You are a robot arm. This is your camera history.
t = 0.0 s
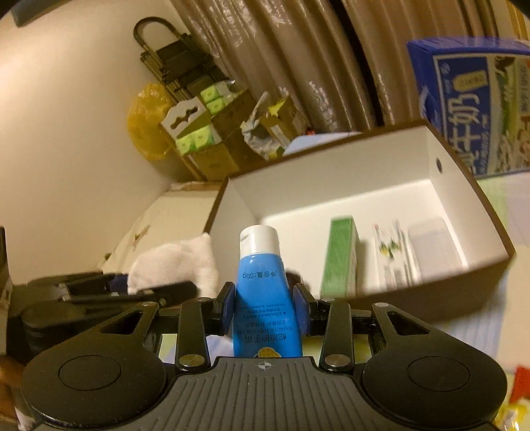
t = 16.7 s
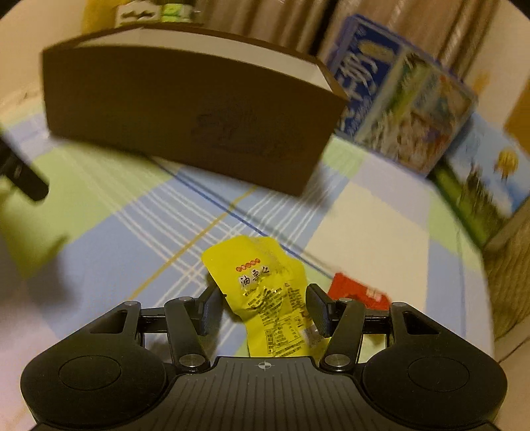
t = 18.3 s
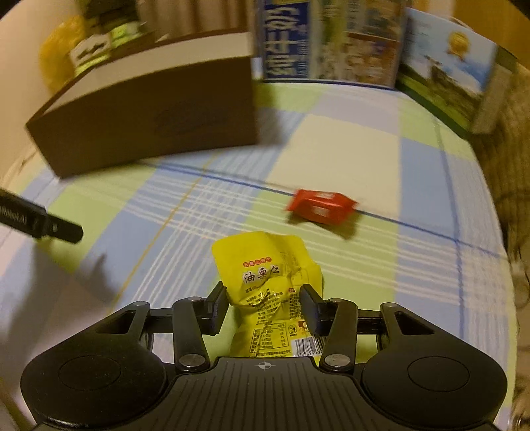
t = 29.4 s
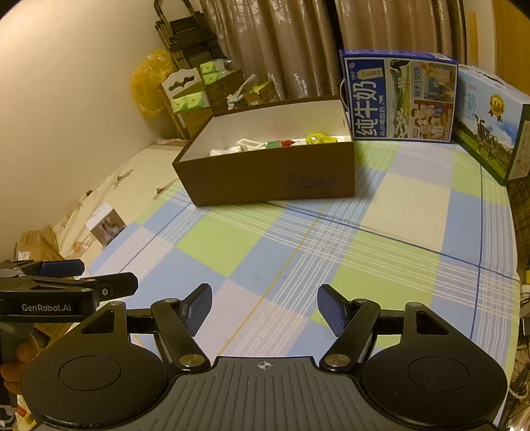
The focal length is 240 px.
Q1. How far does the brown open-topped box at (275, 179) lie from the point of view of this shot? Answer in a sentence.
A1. The brown open-topped box at (275, 179) sits 17.4 in from the camera.

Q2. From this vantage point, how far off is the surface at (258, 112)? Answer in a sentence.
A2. The surface at (258, 112) lies at roughly 23.0 in from the camera.

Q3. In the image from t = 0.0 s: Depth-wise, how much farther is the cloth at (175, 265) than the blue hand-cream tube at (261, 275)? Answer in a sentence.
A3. Seen from the camera, the cloth at (175, 265) lies further off than the blue hand-cream tube at (261, 275) by about 2.6 in.

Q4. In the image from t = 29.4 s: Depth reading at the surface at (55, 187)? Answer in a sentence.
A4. The camera sees the surface at (55, 187) at a depth of 49.0 in.

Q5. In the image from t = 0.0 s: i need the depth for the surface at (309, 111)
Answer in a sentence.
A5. As far as I can tell, the surface at (309, 111) is 62.4 in from the camera.

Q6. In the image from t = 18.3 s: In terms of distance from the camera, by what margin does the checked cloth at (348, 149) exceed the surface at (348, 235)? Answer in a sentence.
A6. The distance from the camera to the checked cloth at (348, 149) exceeds that to the surface at (348, 235) by 2.9 in.

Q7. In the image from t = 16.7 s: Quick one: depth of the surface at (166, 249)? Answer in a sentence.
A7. The distance from the camera to the surface at (166, 249) comes out to 6.9 in.

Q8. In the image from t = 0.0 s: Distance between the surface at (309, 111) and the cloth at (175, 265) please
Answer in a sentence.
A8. Measured point to point, the surface at (309, 111) and the cloth at (175, 265) are 65.8 in apart.

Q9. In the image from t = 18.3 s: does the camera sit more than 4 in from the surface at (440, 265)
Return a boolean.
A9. True

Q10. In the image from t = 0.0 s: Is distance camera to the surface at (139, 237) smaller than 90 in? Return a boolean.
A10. True

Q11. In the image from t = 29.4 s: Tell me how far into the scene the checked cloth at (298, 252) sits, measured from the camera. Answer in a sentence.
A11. Along the camera's viewing axis, the checked cloth at (298, 252) is 15.3 in out.

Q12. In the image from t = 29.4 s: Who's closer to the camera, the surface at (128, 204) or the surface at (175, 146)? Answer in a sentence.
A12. Between the surface at (128, 204) and the surface at (175, 146), the one closer to the camera is the surface at (128, 204).

